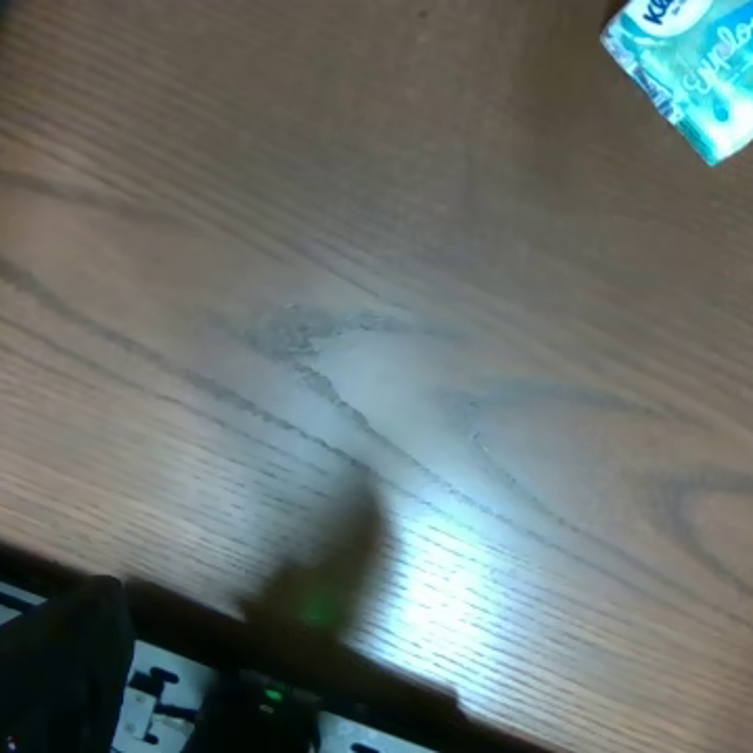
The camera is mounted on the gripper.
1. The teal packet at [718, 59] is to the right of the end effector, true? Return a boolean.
True
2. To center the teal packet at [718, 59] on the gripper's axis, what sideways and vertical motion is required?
Aligning the claw with the teal packet at [718, 59] in the tool frame takes 107 mm to the right and 68 mm up.
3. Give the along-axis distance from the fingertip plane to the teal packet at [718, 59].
The teal packet at [718, 59] lies ahead of the gripper tips, along the gripper axis, by 226 mm.
